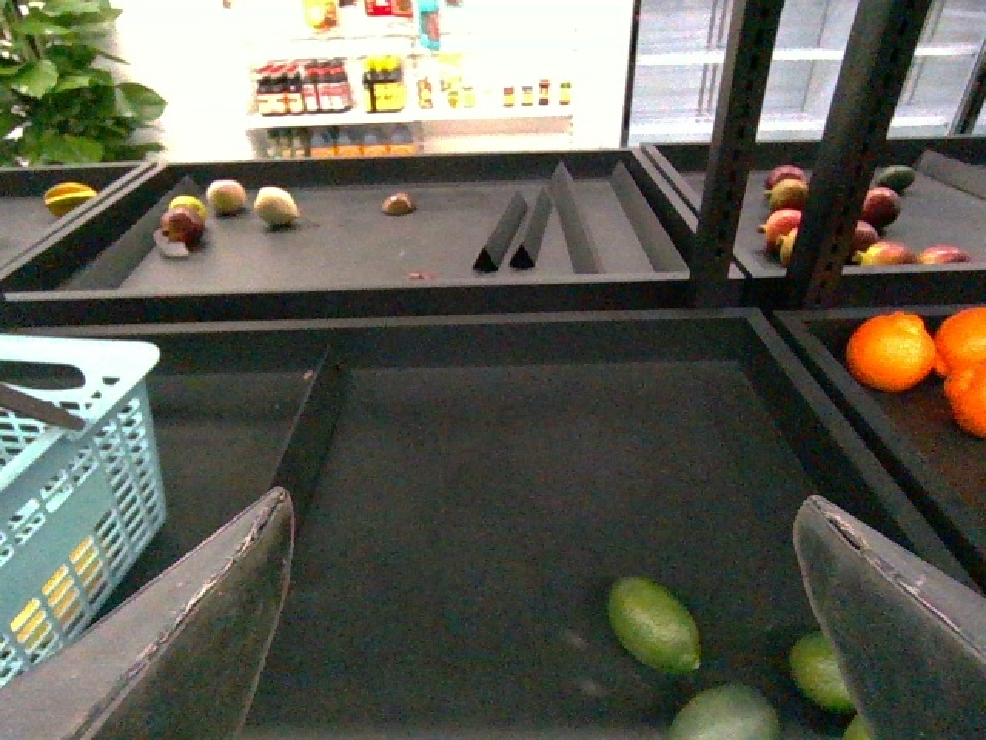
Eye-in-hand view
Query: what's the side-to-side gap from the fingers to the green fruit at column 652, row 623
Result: 0.116 metres to the right
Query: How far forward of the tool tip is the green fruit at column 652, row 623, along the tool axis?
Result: 0.242 metres
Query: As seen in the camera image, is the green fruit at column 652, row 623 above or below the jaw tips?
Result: below
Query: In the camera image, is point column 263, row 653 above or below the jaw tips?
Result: below
